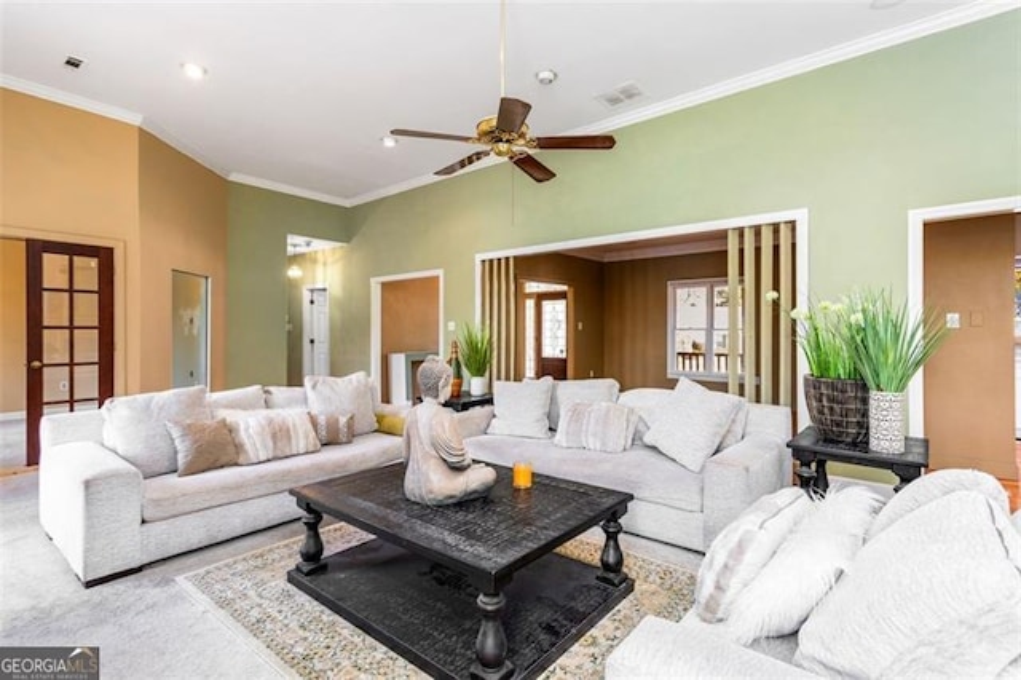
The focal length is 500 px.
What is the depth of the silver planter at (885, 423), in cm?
254.5
